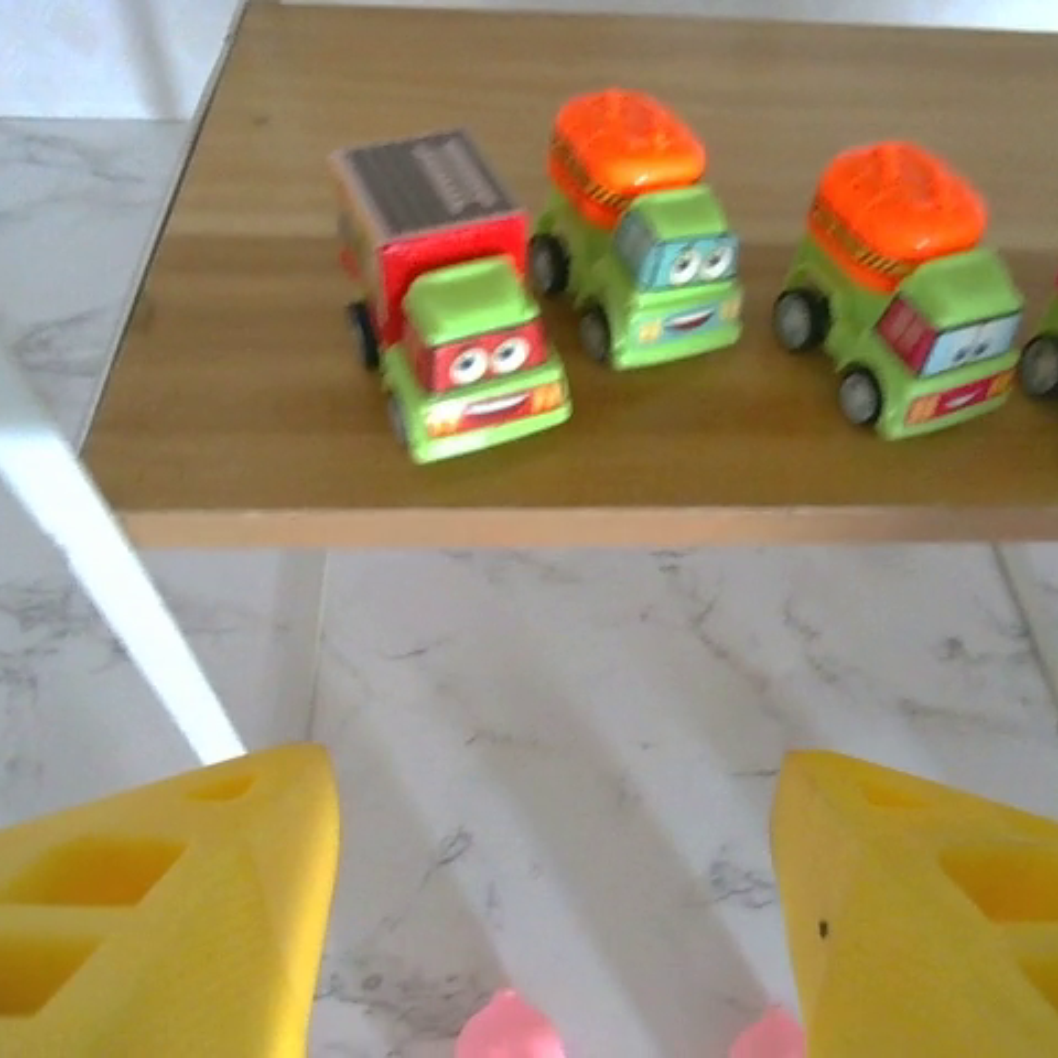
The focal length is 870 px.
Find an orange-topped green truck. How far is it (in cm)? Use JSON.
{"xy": [635, 241], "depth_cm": 15.8}
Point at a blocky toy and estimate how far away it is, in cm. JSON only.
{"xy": [446, 318], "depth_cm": 13.9}
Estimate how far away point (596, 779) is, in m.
0.290
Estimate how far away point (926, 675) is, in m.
0.319
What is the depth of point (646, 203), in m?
0.157
